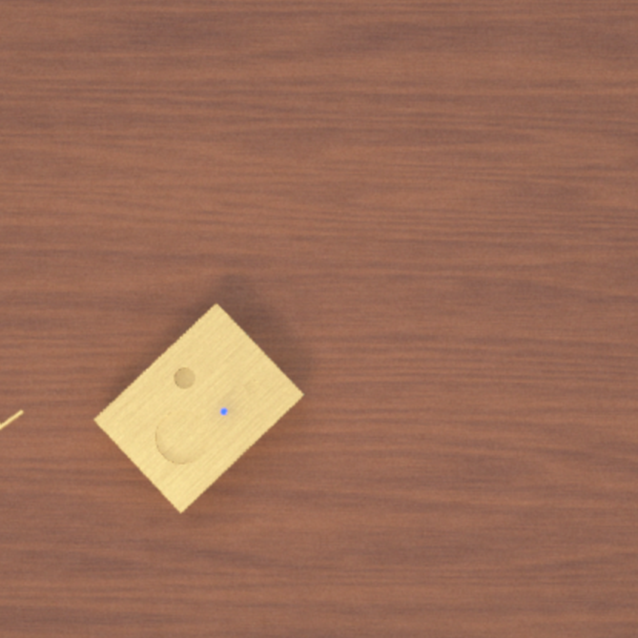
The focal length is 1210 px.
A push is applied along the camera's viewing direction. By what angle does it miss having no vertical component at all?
About 85°.
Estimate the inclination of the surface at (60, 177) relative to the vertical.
About 90°.
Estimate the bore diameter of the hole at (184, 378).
About 1.5 centimetres.
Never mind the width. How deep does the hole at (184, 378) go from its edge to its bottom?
About 1.3 centimetres.
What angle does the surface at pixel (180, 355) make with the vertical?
About 90°.
